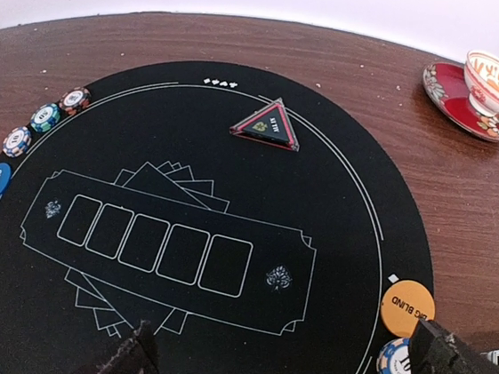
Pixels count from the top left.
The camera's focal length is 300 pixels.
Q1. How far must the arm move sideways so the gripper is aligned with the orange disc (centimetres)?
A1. Right 9.7 cm

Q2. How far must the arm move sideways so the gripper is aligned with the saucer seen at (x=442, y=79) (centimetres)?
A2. Right 23.3 cm

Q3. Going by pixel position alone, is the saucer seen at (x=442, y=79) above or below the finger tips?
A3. Above

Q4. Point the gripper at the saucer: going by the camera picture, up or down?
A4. Up

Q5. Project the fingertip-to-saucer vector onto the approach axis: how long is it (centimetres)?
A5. 35.1 cm

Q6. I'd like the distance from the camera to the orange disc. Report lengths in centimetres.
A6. 21.4 cm

